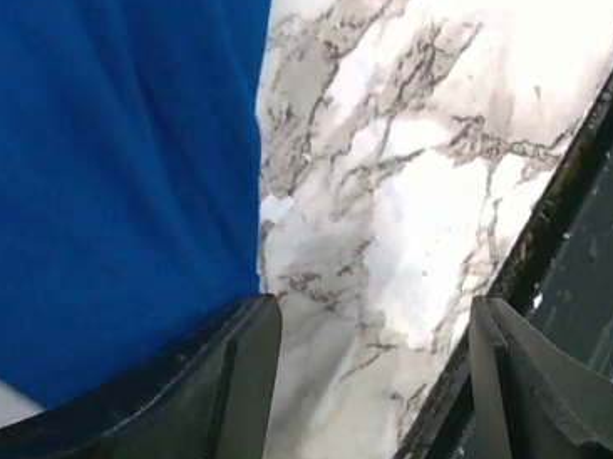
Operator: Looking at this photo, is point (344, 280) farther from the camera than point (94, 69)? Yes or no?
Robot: Yes
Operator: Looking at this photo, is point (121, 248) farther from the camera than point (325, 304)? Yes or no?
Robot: No
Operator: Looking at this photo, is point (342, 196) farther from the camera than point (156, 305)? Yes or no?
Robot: Yes
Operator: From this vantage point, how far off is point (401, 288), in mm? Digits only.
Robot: 179
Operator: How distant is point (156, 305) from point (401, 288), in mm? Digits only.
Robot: 68
